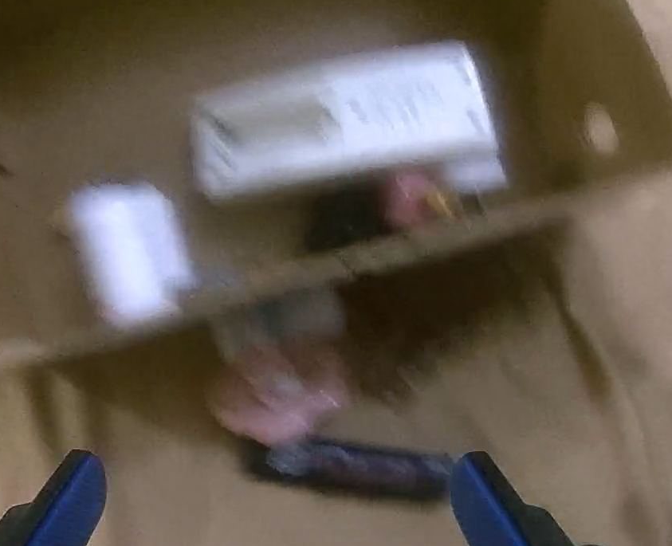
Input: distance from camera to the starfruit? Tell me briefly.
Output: The camera can't see the starfruit from here.
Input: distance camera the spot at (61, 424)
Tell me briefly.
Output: Roughly 17 centimeters.
